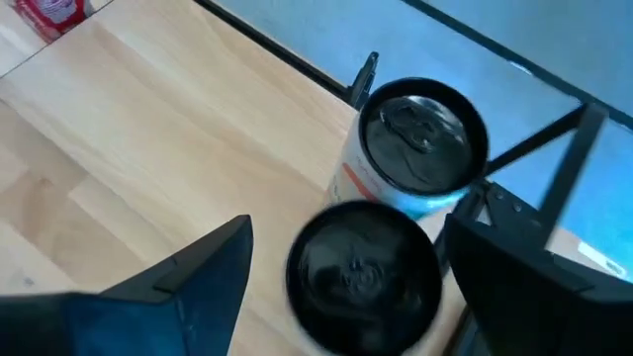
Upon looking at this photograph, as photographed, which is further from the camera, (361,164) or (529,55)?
(529,55)

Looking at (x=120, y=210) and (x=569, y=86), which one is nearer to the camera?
(x=120, y=210)

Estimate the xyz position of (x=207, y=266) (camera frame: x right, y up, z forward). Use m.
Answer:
(-0.025, -0.020, 0.074)

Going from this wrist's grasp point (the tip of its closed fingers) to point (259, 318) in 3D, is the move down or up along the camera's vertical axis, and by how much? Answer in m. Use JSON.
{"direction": "down", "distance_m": 0.103}

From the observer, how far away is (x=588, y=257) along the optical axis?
0.30m

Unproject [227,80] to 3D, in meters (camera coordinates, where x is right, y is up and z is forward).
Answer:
(-0.085, 0.097, 0.313)

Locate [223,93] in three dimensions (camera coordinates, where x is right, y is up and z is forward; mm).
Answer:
(-89, 83, 307)

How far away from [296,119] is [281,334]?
0.19 metres

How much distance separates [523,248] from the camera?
0.263ft

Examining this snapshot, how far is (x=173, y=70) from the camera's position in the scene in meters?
0.31

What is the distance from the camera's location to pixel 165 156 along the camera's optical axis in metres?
0.28

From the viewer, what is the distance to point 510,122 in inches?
56.09

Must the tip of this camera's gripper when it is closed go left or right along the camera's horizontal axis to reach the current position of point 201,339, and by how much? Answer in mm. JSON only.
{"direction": "left", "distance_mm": 36}

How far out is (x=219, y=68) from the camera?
317 mm

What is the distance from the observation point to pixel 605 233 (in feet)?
4.10

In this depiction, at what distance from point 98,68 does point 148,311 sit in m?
0.34

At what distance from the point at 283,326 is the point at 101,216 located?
199mm

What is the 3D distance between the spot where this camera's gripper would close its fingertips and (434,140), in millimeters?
58

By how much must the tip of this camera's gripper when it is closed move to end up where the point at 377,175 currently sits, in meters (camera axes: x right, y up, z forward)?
(0.013, 0.020, 0.013)

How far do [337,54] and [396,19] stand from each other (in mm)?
393

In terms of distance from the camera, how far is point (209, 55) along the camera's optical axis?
12.64 inches

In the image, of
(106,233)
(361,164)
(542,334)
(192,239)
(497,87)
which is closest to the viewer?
(542,334)

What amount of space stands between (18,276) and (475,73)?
1.70m

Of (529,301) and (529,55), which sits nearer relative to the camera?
(529,301)

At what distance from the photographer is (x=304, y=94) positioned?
1.032 ft

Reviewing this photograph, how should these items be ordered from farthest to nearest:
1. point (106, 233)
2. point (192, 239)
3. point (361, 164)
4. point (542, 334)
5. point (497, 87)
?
point (497, 87) → point (106, 233) → point (192, 239) → point (361, 164) → point (542, 334)

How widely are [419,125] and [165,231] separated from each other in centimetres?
21.5
